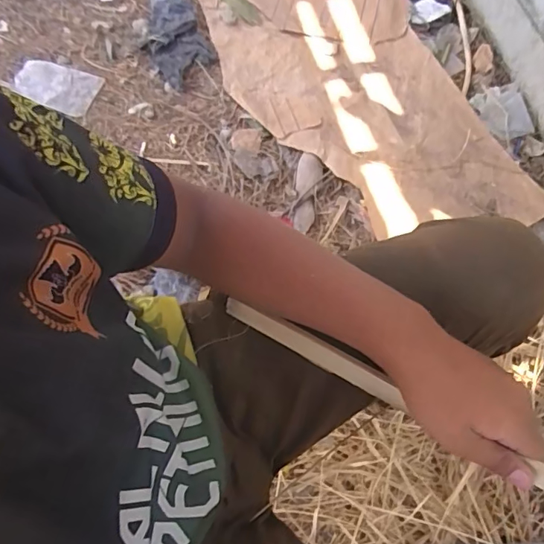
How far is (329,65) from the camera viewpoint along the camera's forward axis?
1.18m

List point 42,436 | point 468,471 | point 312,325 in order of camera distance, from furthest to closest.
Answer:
point 468,471 → point 312,325 → point 42,436

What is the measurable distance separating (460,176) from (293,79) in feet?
1.47

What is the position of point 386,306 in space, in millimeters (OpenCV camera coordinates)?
(89, 27, 356)

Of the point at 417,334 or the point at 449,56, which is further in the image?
the point at 449,56

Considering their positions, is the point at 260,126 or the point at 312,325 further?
the point at 260,126

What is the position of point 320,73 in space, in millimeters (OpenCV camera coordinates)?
(121, -462, 1161)

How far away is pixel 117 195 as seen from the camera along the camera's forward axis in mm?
345

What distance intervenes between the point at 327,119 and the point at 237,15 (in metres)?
0.37

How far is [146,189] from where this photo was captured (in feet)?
1.19

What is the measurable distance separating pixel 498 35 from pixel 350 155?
51.7 centimetres

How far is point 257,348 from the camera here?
42.0 cm

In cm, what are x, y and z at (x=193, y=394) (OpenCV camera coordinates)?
(-6.3, 10.2, 38.9)

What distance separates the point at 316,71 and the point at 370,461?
0.89 meters

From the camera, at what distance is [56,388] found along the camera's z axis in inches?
9.36

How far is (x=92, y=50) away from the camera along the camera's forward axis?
114.3 centimetres

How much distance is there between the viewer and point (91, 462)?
0.25 metres

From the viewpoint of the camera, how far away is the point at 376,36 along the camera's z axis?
4.080 ft

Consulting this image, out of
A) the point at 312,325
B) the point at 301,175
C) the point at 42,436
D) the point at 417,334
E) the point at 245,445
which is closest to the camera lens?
the point at 42,436

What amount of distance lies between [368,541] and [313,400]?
0.42 metres

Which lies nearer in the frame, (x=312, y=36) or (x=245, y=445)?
(x=245, y=445)

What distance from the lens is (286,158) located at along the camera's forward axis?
1.05 m

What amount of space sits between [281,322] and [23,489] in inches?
9.56
